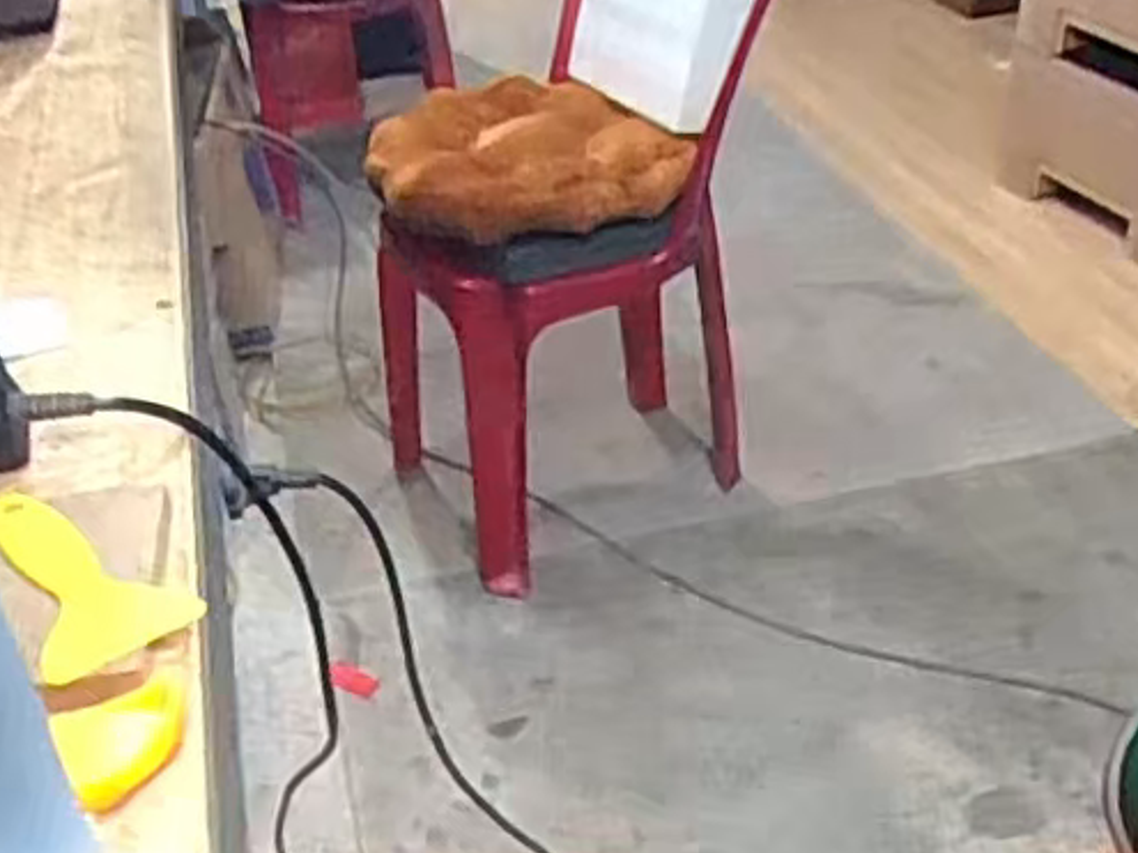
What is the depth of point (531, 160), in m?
1.49
